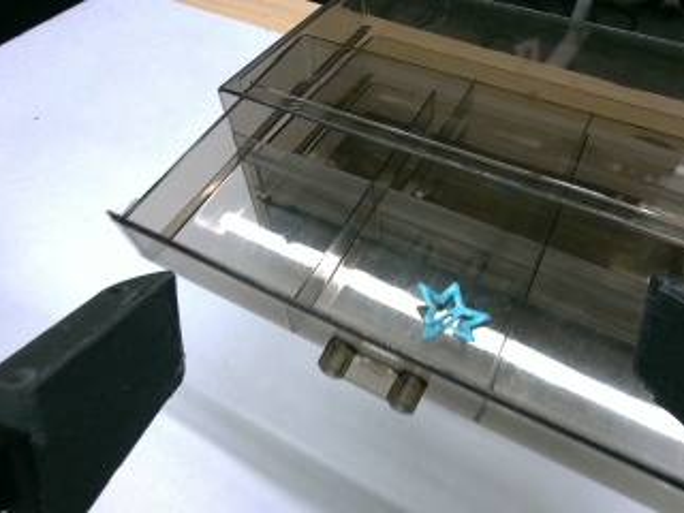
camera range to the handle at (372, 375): 15 cm
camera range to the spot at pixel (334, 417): 22 cm
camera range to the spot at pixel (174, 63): 41 cm
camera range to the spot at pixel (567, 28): 23 cm
